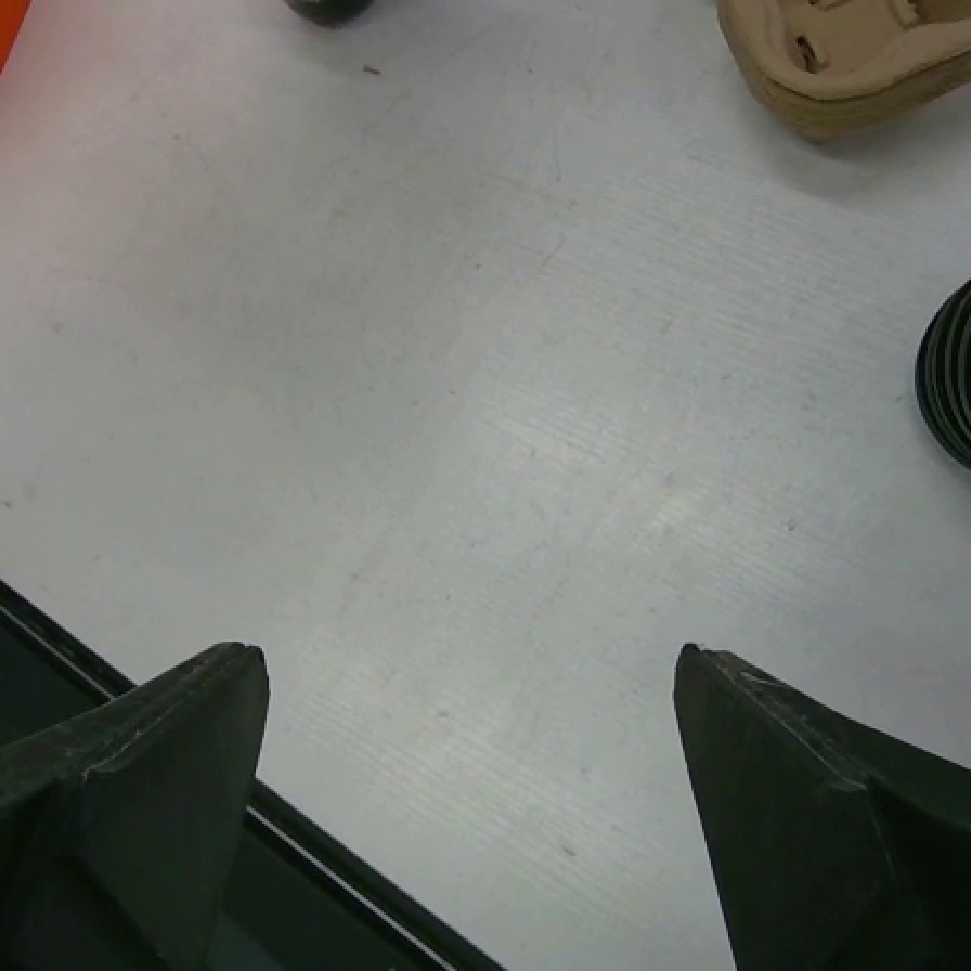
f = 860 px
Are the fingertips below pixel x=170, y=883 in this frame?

no

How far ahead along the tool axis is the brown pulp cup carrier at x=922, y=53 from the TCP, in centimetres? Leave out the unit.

24.8

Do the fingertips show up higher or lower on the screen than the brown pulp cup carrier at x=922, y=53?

lower

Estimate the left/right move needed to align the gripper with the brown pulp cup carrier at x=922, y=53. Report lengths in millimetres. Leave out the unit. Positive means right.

+168

